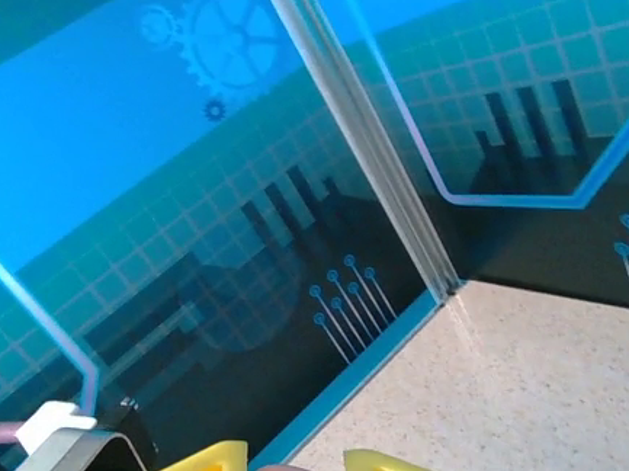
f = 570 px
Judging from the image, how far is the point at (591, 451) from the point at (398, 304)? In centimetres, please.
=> 41.4
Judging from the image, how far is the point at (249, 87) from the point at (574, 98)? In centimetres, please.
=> 40.1
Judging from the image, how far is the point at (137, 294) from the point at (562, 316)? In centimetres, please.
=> 54.5
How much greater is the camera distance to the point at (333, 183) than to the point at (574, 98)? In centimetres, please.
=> 26.5
